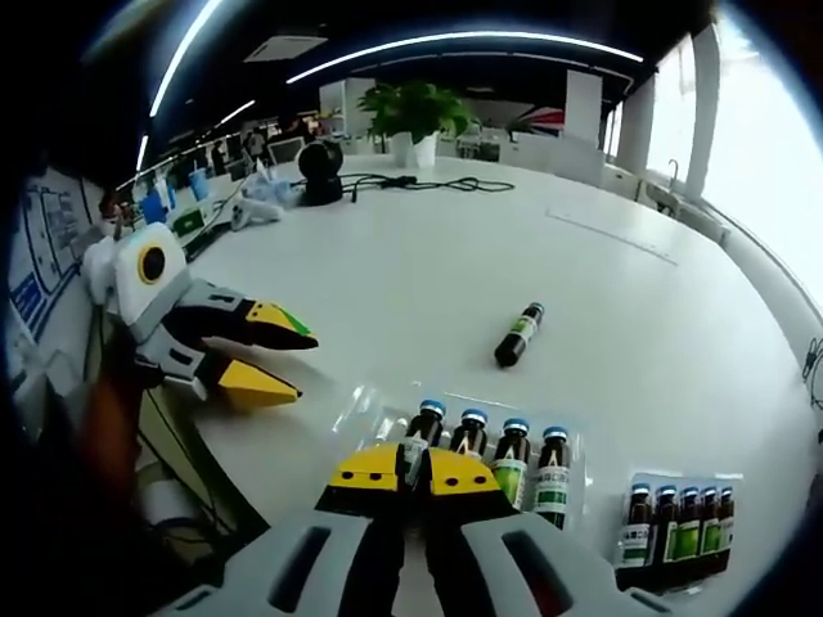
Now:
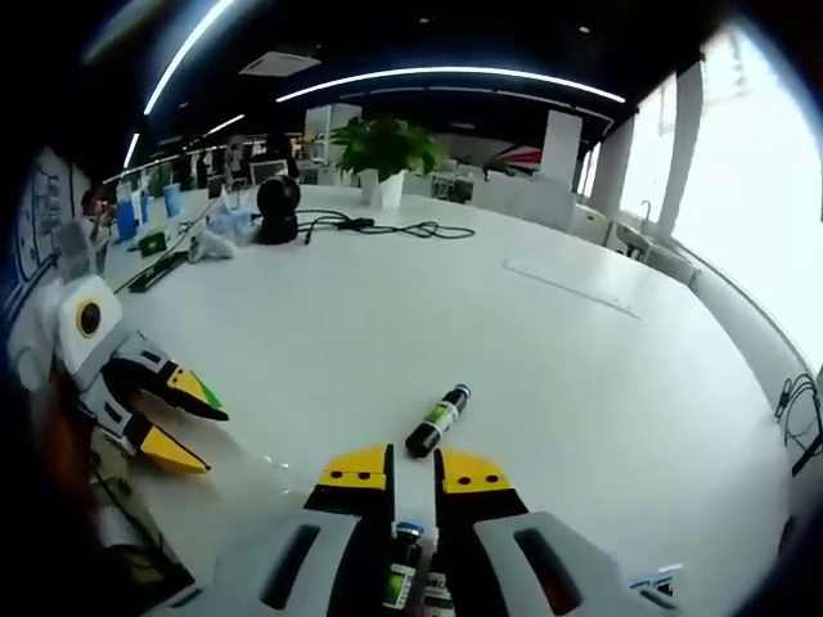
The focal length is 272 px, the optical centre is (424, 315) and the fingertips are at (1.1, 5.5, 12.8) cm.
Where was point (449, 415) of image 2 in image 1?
[530, 327]
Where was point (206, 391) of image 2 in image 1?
[292, 320]
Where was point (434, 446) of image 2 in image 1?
[520, 354]
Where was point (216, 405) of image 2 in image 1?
[305, 332]
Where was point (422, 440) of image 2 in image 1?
[511, 347]
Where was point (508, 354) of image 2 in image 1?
[567, 284]
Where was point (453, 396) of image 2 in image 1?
[530, 312]
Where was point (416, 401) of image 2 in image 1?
[491, 323]
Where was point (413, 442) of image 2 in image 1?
[502, 352]
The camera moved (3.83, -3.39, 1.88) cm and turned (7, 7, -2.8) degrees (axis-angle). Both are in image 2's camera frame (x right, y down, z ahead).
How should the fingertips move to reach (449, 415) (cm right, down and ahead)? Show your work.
Same point in image 1: (530, 327)
Lens distortion: too large to triangulate
Estimated depth ≈ 18.3 cm
Right of the camera ≈ 1.8 cm
Down from the camera ≈ 7.1 cm
From the fingertips = (right, down, depth) - fingertips = (1.8, 7.1, 18.3) - (1.1, 5.5, 12.8) = (0.7, 1.6, 5.5) cm
Between the fingers? no
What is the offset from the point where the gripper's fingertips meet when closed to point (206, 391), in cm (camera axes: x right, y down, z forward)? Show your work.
Same point in image 1: (292, 320)
Lens distortion: too large to triangulate
Estimated depth ≈ 13.8 cm
Right of the camera ≈ -15.1 cm
Down from the camera ≈ 5.2 cm
From the fingertips = (right, down, depth) - fingertips = (-15.1, 5.2, 13.8) - (1.1, 5.5, 12.8) = (-16.2, -0.3, 1.0) cm
Between the fingers? no
